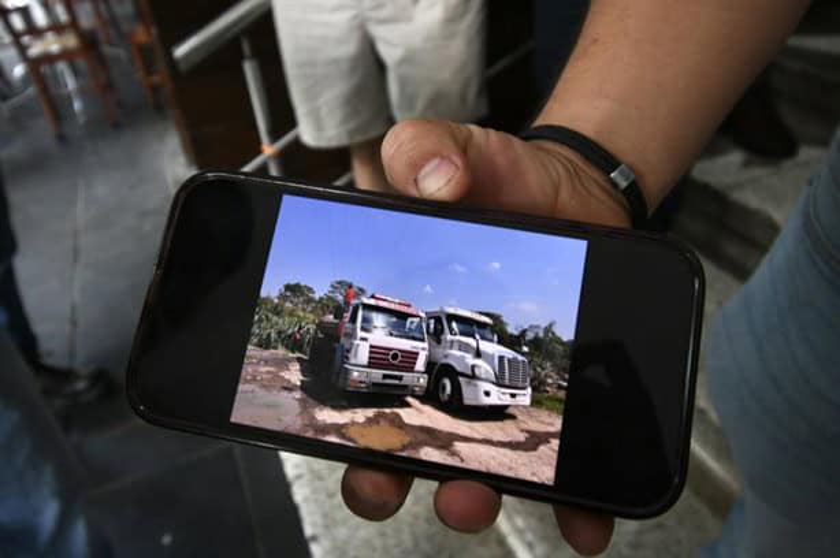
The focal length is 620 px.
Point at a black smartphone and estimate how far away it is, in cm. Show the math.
Location: (423, 341)
Edge pixels: (148, 291), (694, 386)
Apparent size = √((694 - 148)² + (386 - 291)²) = 554 px
True size ≈ 14.5 cm
Depth = focal length × true size / apparent size = 620 × 14.5 / 554 = 16.2 cm
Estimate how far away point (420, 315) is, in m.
0.160
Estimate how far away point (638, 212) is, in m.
0.196
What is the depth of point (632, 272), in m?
0.161
